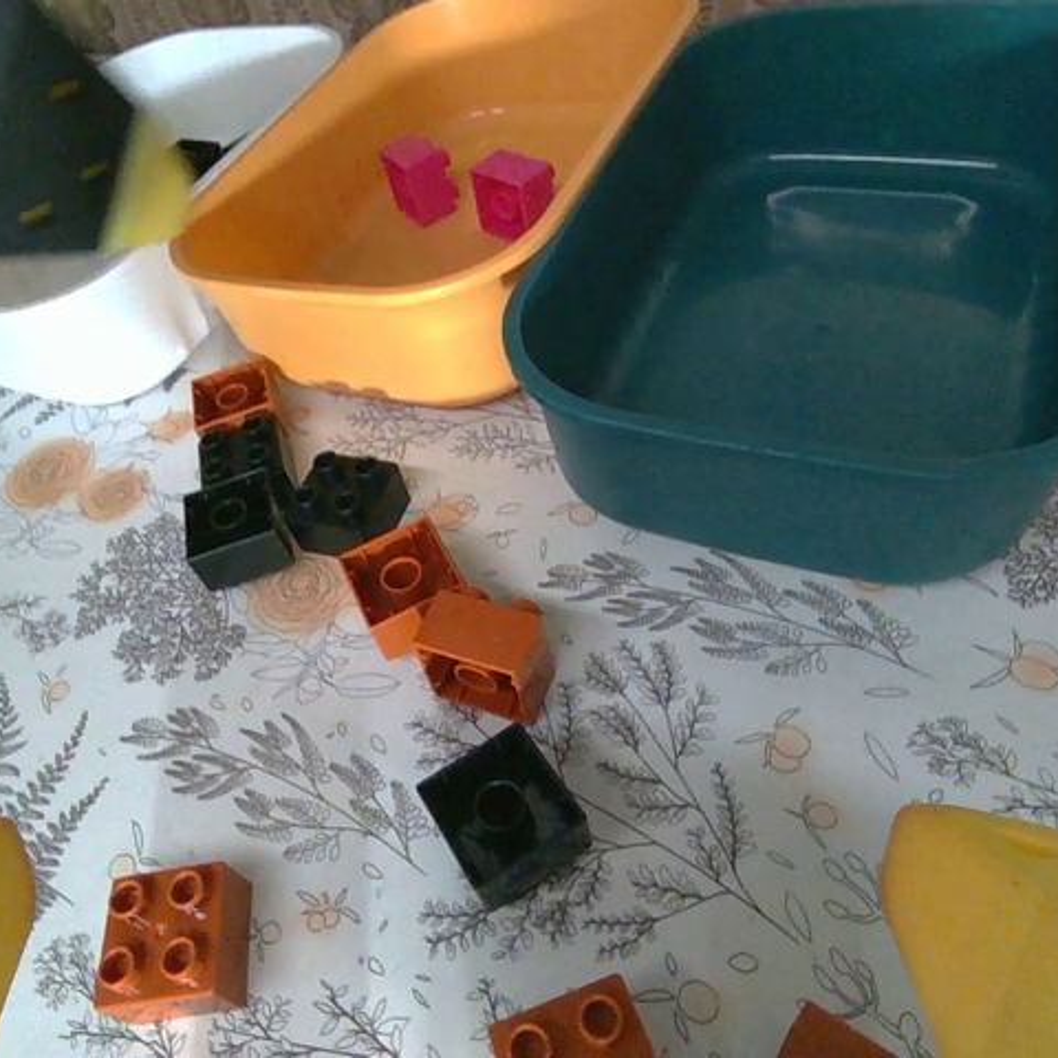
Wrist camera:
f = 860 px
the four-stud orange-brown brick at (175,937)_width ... 3.6 cm
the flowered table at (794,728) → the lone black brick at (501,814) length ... 8.3 cm
